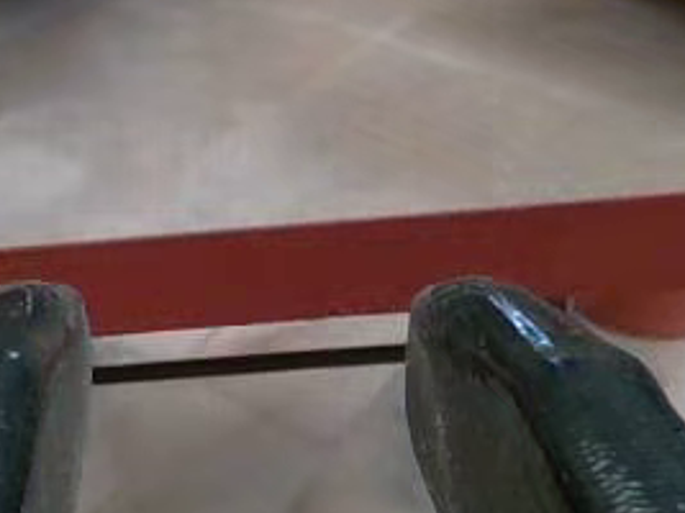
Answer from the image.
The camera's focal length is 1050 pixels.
**What distance is pixel <16, 342> from the camera at, in metres?**
0.077

**Give me the depth of pixel <463, 206>. Use metres.**
0.151

**Let me know the depth of pixel <473, 275>. Use metres.**
0.158

**Work out how far pixel <396, 250> is from the camera's viewpoint. Use metres.**
0.154

**is pixel <137, 126> nearer to camera compared to pixel <537, 383>
(yes/no)**
no

